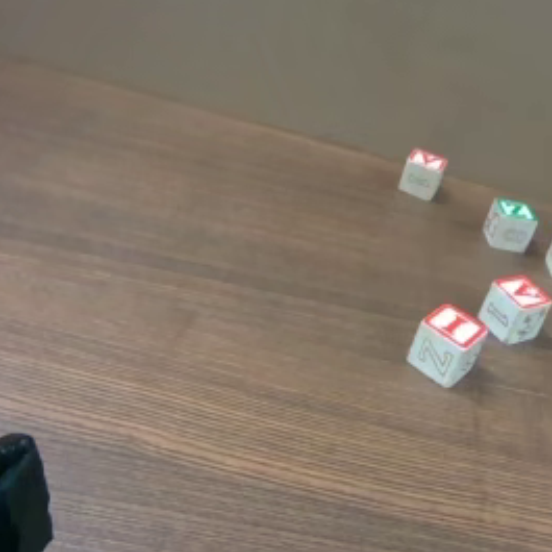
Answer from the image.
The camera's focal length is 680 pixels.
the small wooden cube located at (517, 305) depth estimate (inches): 16
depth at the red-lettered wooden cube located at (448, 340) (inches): 14
